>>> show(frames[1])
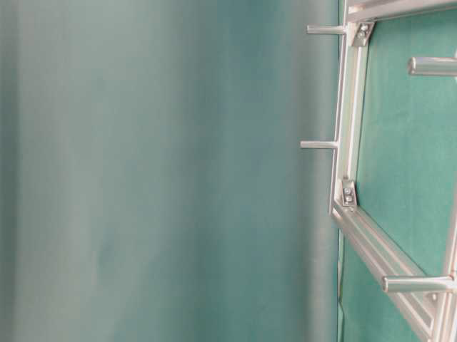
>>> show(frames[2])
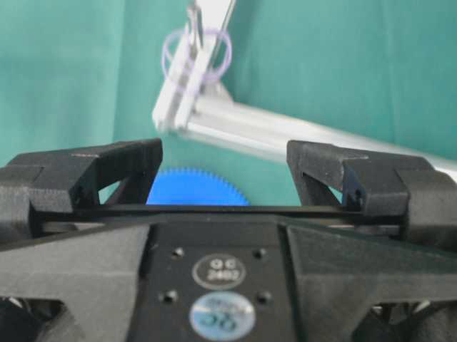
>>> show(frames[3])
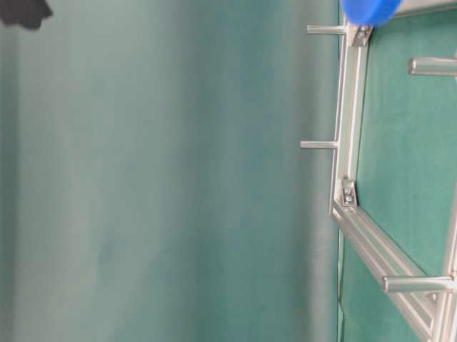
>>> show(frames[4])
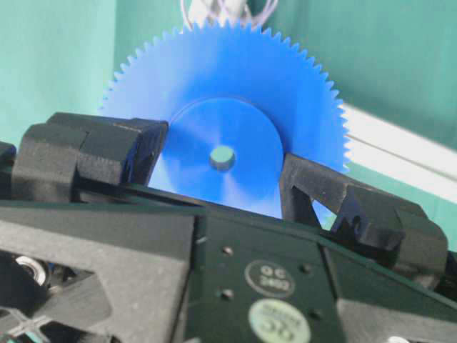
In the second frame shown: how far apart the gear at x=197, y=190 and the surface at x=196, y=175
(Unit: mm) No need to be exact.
12 millimetres
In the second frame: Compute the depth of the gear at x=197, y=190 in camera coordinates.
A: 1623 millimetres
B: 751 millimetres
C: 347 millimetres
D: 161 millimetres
C
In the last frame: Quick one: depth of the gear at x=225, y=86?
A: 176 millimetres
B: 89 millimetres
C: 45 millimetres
A
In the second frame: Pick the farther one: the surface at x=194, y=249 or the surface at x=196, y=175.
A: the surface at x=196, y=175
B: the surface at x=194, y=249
A
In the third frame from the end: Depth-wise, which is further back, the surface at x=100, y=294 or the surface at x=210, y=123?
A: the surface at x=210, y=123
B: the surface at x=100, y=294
A
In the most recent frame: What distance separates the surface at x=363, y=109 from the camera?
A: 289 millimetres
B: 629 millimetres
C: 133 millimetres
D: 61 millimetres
A
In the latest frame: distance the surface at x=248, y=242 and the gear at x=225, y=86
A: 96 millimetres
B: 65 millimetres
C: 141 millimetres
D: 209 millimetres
A
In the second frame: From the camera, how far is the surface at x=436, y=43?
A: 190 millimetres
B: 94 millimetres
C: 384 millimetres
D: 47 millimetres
C
